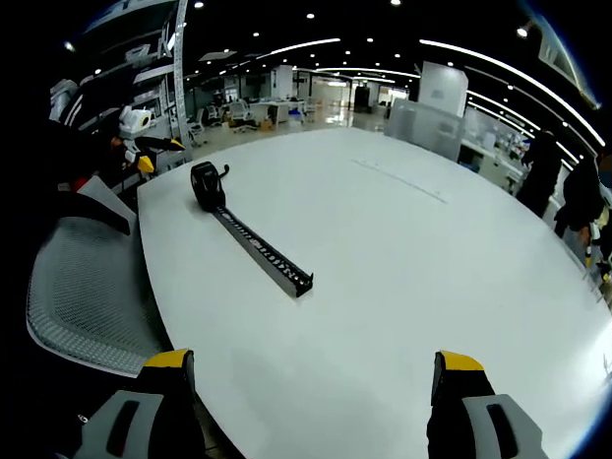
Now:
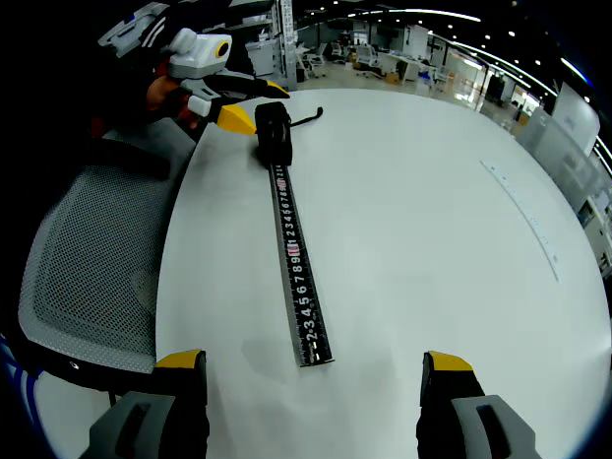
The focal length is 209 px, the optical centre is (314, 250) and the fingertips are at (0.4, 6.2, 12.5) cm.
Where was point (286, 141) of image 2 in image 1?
[220, 190]
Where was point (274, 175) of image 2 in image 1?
[217, 214]
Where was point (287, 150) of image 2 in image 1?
[222, 196]
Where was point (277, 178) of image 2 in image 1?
[223, 214]
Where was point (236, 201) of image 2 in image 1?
[196, 236]
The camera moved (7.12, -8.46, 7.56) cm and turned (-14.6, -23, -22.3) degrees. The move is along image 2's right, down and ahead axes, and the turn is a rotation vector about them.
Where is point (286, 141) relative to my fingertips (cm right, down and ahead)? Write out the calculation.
Same point in image 1: (220, 190)
Lens distortion: too large to triangulate
Depth by eye ≈ 25.9 cm
Right of the camera ≈ -3.8 cm
Down from the camera ≈ -15.0 cm
Offset = (right, down, depth) - fingertips = (-3.8, -15.0, 25.9) - (0.4, 6.2, 12.5) = (-4.2, -21.2, 13.4) cm
Between the fingers? no
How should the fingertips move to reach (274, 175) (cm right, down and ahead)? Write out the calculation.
Same point in image 1: (217, 214)
Lens distortion: too large to triangulate
Depth by eye ≈ 25.2 cm
Right of the camera ≈ -5.2 cm
Down from the camera ≈ -9.5 cm
Offset = (right, down, depth) - fingertips = (-5.2, -9.5, 25.2) - (0.4, 6.2, 12.5) = (-5.6, -15.7, 12.7) cm
Between the fingers? no
